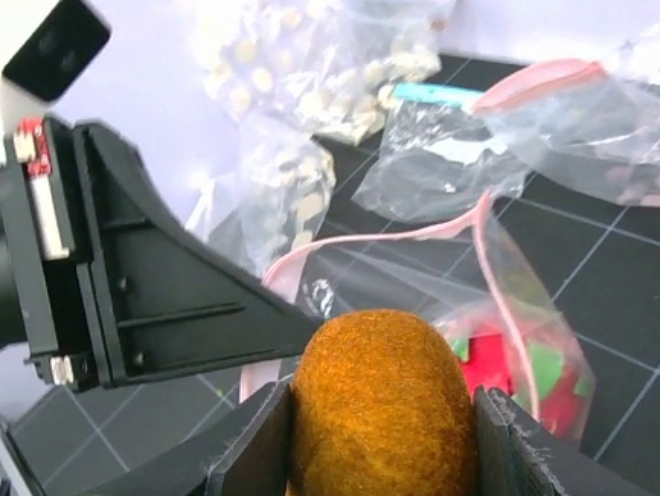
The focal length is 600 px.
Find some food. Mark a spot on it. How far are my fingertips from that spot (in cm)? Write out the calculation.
Where the fingertips would meet: at (382, 404), depth ≈ 14.9 cm
Food: at (383, 492), depth ≈ 12.1 cm
Forward = object depth − fingertip depth = 12.1 − 14.9 = -2.8 cm
Right of the fingertips ≈ 0.1 cm
Down from the fingertips ≈ 1.4 cm
Distance = √(forward² + right² + down²) = √((-2.8)² + 0.1² + 1.4²) = 3.1 cm
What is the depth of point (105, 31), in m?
0.240
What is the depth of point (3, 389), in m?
0.700
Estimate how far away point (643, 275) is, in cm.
47.9
